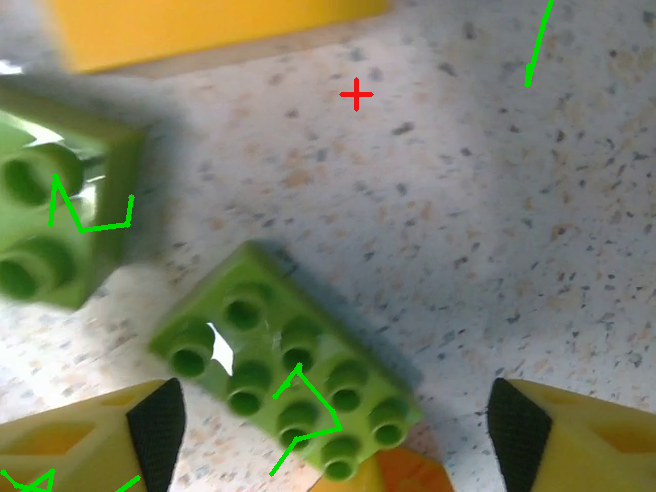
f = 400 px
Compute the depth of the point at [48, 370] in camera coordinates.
96 millimetres.
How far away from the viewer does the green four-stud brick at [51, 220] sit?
63 millimetres.
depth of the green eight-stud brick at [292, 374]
87 millimetres.
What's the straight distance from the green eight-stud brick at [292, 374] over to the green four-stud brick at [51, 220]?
54 millimetres.
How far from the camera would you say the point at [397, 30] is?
76 millimetres.
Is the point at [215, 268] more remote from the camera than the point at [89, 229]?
Yep.
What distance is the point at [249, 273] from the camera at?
82 millimetres.
